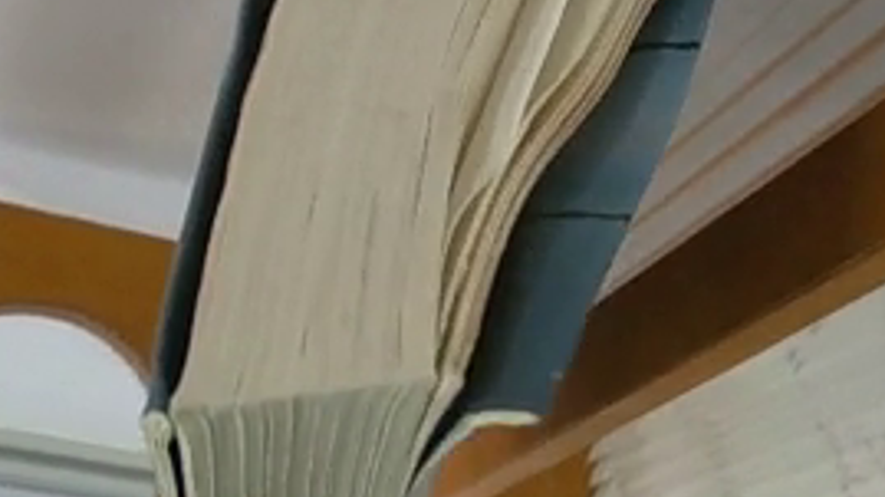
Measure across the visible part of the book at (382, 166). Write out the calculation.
True size ≈ 3.9 cm
Edge pixels: (214, 124), (619, 227)
Size in pixels = sqrt((619 - 214)^2 + (227 - 124)^2) = 418 px
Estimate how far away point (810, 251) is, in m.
0.18
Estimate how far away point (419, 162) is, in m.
0.11
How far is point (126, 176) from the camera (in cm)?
49.4
